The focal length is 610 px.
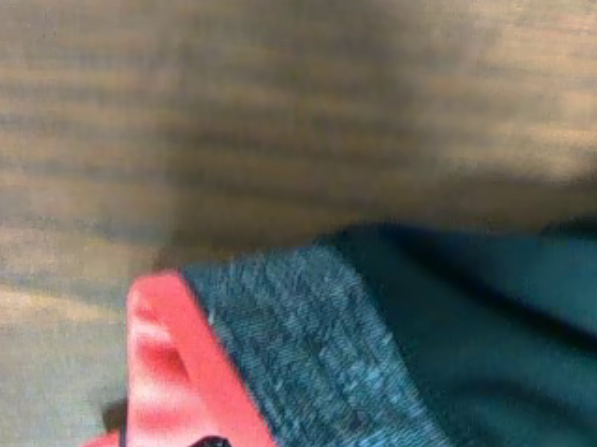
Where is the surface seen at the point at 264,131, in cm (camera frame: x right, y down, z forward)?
(-0.9, -2.6, 18.3)

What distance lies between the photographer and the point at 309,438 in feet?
0.423

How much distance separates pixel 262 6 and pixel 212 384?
11.2 cm

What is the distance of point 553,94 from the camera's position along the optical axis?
7.33 inches

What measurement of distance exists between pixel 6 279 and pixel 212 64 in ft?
0.262

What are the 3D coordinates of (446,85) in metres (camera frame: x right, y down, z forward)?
(0.046, -0.043, 0.186)

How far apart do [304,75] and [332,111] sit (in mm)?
13

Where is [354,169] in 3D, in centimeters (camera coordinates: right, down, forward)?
(1.7, -1.6, 18.2)

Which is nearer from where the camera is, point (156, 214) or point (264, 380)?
point (264, 380)

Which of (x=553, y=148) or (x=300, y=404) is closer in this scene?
(x=300, y=404)

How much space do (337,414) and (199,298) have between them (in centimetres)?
4.0

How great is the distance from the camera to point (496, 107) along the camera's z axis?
0.608 ft

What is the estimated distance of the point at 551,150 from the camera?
0.184 metres

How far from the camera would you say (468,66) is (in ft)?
0.612

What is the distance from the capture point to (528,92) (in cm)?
18.6

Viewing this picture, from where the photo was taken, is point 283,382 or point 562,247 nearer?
point 283,382

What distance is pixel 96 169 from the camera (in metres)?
0.181

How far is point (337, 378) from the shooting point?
0.137 metres

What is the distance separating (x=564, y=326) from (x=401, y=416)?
0.219ft

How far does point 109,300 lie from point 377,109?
93 millimetres

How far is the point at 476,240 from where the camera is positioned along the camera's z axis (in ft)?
0.570
